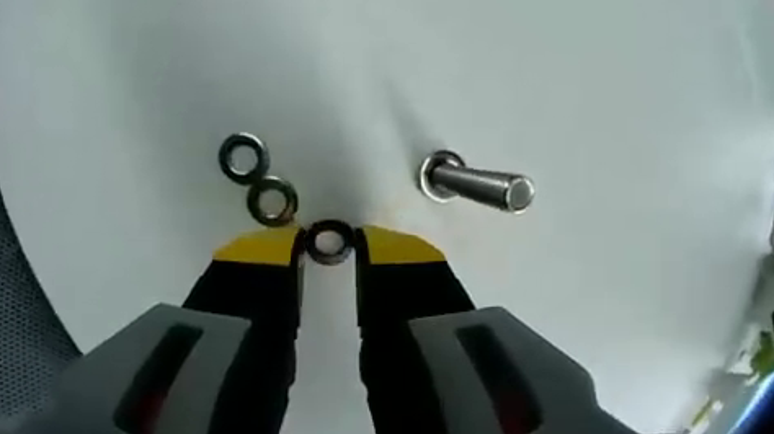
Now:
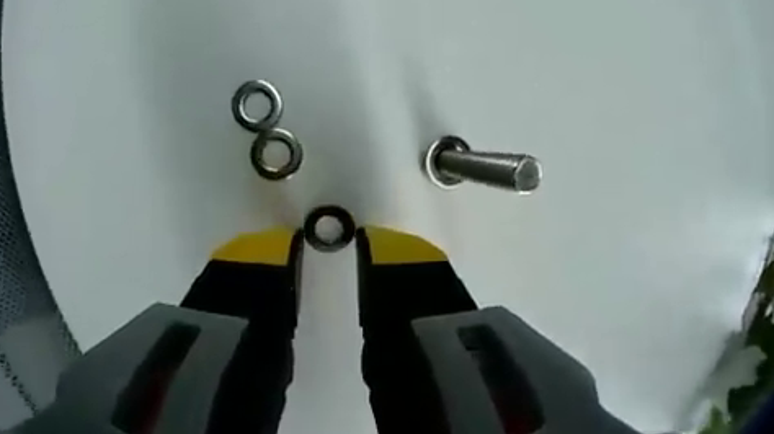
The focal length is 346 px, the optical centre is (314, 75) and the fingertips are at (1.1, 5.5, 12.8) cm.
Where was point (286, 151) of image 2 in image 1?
[280, 197]
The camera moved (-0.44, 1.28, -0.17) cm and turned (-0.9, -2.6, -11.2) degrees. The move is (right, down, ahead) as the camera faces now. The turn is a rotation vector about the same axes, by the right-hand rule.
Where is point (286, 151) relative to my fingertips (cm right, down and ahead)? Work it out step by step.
Same point in image 1: (280, 197)
Lens distortion: too large to triangulate
Estimated depth: about 12.8 cm
Right of the camera = (x - centre x) * depth / focal length = (286 - 314) * 12.8 / 346 = -1.0 cm
Down from the camera = (y - centre y) * depth / focal length = (151 - 75) * 12.8 / 346 = 2.8 cm
Offset = (right, down, depth) - fingertips = (-1.0, 2.8, 12.8) - (1.1, 5.5, 12.8) = (-2.1, -2.7, 0.0) cm
Between the fingers? no
